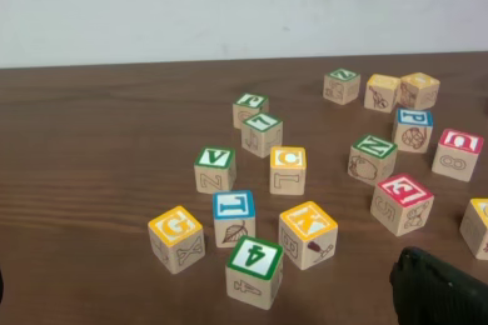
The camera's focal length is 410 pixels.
Is the yellow block at (308, 220) sitting left or right of the fingertips?
right
What is the depth gap between the gripper fingertips and the yellow block at (308, 220), along the approach direction only? Measure in millimeters. Roughly is fine.
about 157 mm
